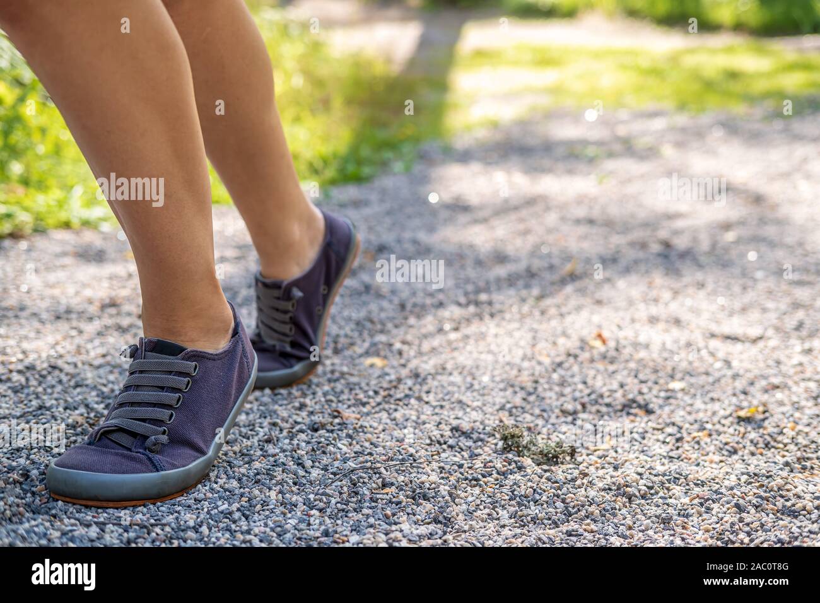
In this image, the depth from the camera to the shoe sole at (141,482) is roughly 905 millimeters.
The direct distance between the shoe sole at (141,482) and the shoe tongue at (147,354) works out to 106 millimeters.
